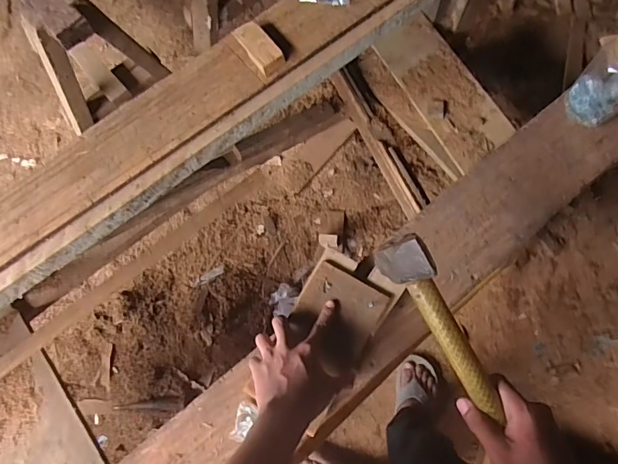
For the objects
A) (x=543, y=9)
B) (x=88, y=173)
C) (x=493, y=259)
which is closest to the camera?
(x=493, y=259)

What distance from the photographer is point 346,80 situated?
3.394ft

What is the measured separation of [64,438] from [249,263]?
66.1 cm

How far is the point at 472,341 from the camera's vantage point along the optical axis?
1.36m

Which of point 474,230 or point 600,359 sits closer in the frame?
point 474,230

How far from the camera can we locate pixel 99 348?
1.38 metres

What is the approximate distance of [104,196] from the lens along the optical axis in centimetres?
77.8

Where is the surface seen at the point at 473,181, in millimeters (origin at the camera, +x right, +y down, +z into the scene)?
(259, -80, 718)

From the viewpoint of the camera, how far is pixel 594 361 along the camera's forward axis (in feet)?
4.26

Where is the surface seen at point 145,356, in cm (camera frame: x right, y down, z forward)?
(-48.8, 37.2, 136.4)

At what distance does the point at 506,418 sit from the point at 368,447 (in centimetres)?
89.8

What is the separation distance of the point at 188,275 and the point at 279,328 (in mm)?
894

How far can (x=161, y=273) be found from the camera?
143.6 centimetres

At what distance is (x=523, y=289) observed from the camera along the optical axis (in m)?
1.36

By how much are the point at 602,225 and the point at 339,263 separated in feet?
3.51

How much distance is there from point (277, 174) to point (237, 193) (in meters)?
0.42

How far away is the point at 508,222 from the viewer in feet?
2.29

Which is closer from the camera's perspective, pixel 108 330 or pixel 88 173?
pixel 88 173

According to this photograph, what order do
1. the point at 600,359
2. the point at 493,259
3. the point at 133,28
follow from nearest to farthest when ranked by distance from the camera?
the point at 493,259
the point at 600,359
the point at 133,28

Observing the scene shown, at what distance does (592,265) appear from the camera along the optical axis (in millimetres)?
1343

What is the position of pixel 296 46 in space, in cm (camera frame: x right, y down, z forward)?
(-2.2, -33.0, 81.2)

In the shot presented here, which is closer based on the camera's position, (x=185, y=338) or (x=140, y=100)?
(x=140, y=100)

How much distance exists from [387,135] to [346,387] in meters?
0.59
